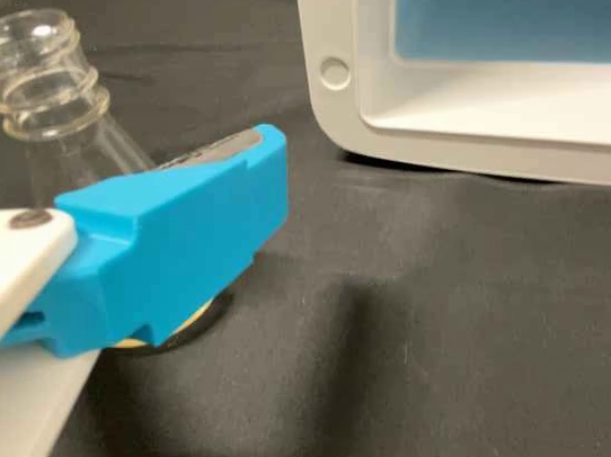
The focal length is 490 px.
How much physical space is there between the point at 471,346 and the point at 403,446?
0.053 m

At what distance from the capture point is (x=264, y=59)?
0.455m

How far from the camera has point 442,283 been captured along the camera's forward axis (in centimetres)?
23.4

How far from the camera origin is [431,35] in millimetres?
364

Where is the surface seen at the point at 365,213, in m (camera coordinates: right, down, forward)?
(0.034, -0.009, 0.280)

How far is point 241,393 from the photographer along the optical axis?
0.204m

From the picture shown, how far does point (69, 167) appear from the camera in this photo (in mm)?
182

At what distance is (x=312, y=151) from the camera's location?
0.334 meters

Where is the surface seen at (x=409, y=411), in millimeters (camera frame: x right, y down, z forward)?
(40, 71, 189)

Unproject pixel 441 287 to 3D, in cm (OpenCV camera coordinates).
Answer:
(6.4, 2.8, 23.3)

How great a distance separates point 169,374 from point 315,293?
0.251ft

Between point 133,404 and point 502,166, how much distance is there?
22.7 centimetres

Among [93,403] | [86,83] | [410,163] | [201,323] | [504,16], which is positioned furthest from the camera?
[504,16]

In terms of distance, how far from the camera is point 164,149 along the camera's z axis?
35.9 cm

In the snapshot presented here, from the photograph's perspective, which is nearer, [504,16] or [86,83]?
[86,83]

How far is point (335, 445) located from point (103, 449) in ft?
0.302

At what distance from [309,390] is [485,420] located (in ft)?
0.222

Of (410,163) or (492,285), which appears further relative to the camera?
(410,163)

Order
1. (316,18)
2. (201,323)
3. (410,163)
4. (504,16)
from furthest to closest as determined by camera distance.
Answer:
(504,16) > (410,163) > (316,18) > (201,323)

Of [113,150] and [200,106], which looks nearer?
[113,150]

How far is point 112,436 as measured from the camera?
198mm

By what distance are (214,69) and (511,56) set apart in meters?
0.253

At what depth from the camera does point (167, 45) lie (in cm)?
51.1
